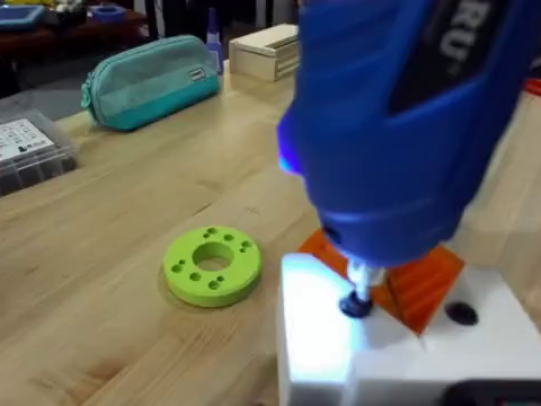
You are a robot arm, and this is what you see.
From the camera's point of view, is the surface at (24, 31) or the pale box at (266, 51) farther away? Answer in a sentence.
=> My answer is the surface at (24, 31).
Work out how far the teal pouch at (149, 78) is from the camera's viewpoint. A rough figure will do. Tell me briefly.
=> 62 cm or so.
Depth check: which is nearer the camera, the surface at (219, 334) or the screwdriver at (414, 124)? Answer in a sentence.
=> It looks like the screwdriver at (414, 124) is nearer.
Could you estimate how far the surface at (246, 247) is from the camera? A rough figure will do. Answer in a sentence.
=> The camera is 39 cm from the surface at (246, 247).
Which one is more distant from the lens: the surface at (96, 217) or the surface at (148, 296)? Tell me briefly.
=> Looks like the surface at (96, 217).
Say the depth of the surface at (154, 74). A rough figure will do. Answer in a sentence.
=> Its depth is about 62 cm.
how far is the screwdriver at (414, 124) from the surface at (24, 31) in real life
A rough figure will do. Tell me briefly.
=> Just about 158 cm.
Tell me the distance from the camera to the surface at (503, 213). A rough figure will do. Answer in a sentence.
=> I'd estimate 48 cm.
